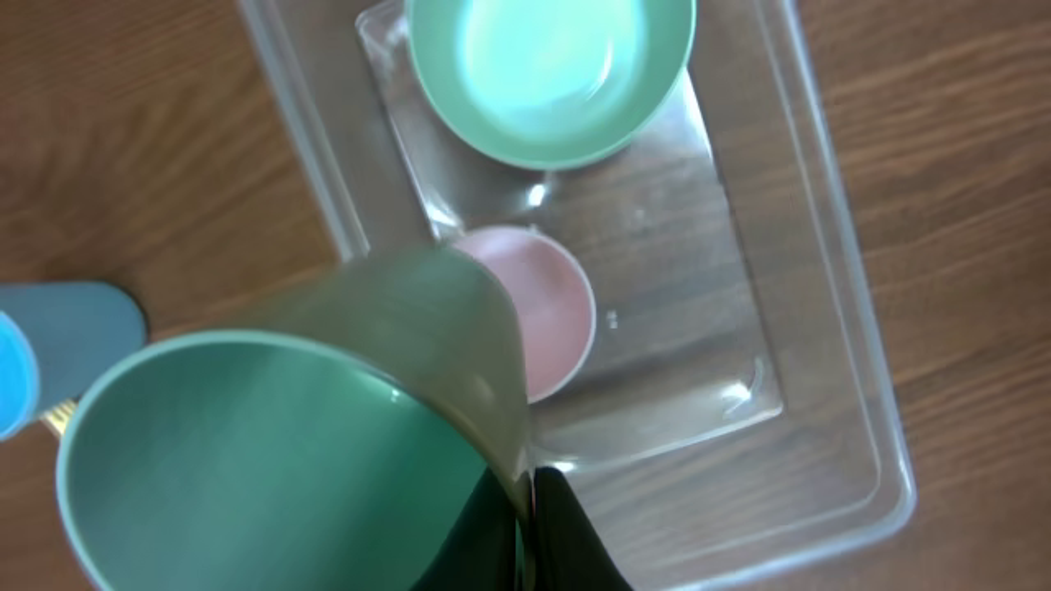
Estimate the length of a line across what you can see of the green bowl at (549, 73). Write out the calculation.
Real size: about 10.9 cm
Opposite edges: (422, 84), (674, 84)
Apparent size = 674 - 422 = 252 px
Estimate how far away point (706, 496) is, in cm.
32.5
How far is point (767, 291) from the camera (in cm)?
29.9
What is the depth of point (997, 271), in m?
0.29
